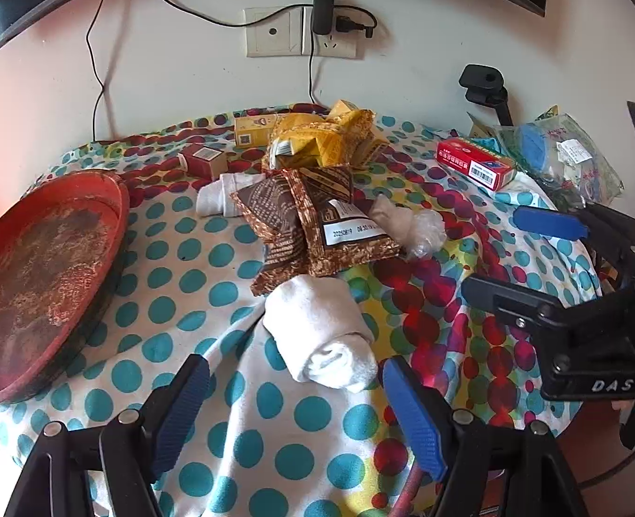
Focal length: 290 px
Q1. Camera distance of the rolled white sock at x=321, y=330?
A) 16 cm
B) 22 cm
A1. A

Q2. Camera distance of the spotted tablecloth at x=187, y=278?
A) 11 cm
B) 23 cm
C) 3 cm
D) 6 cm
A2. B

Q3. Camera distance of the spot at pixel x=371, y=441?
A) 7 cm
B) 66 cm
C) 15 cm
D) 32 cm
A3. C

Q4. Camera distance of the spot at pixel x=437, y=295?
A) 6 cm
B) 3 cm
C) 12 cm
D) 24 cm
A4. D

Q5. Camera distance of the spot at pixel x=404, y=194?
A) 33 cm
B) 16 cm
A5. A

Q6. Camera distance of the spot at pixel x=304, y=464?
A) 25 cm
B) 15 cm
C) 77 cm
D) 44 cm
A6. B

